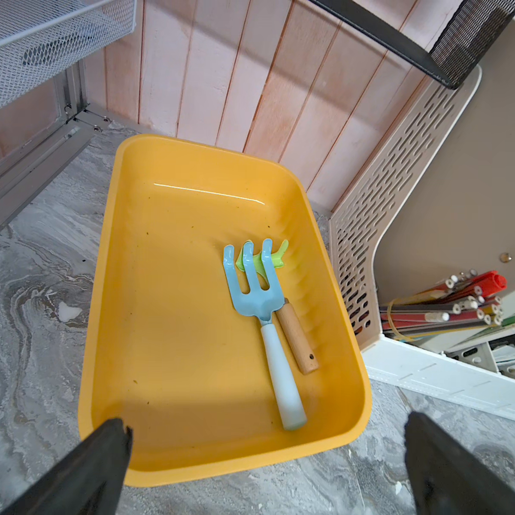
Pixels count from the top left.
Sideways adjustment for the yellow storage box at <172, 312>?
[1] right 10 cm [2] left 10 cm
2

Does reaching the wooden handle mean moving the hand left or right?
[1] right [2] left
1

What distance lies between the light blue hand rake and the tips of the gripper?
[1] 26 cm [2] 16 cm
1

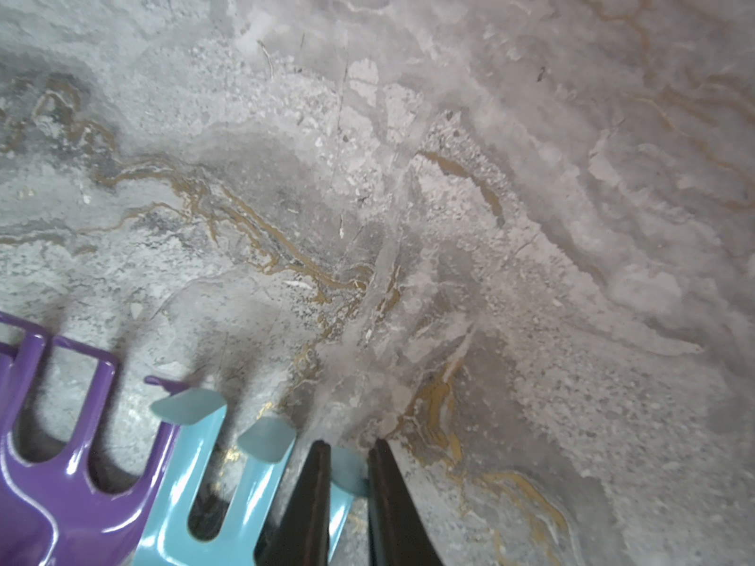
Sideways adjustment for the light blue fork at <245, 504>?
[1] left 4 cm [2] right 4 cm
1

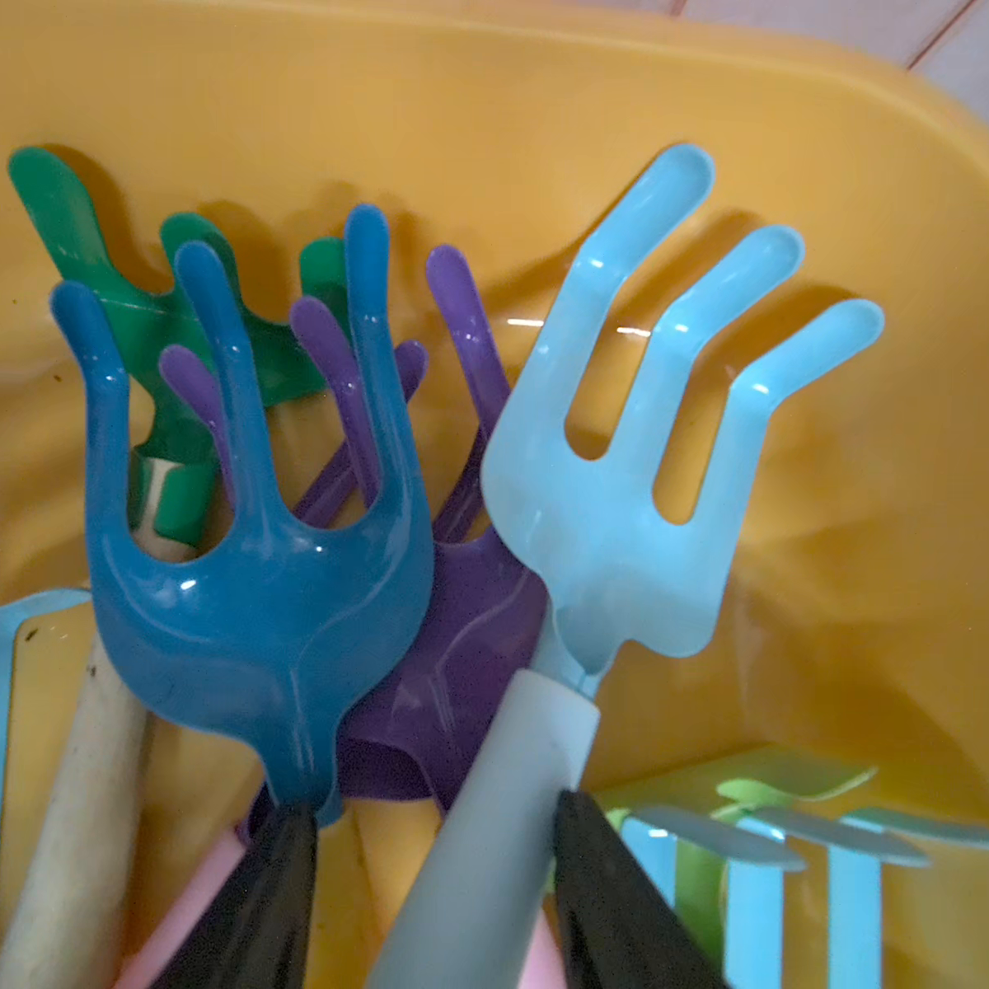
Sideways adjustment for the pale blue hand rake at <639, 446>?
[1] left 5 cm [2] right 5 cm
2

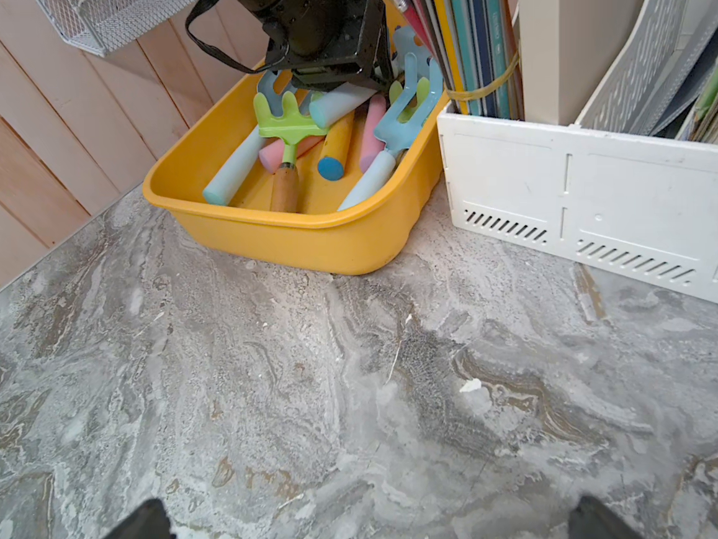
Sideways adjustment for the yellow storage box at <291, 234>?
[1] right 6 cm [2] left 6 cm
2

